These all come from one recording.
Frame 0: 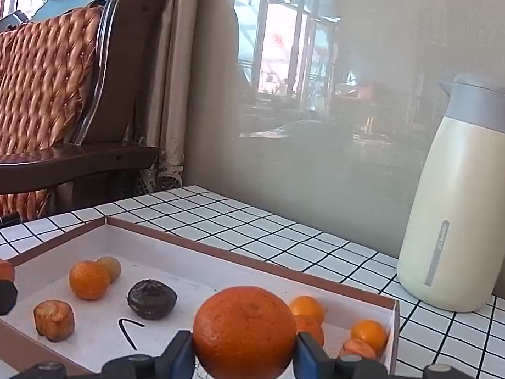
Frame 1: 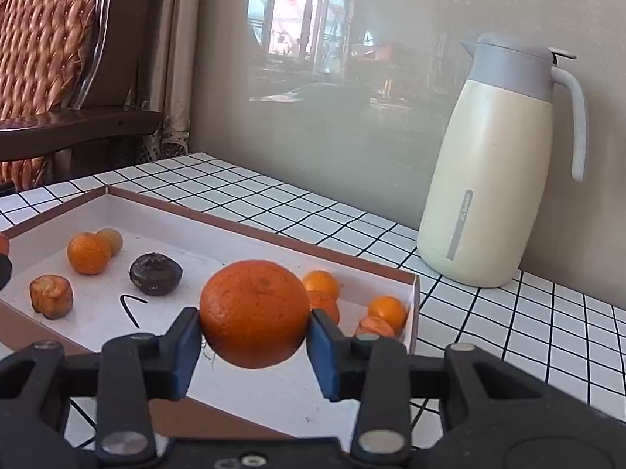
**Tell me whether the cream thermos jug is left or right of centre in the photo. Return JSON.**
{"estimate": "right"}

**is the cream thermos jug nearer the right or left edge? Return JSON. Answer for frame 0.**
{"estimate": "right"}

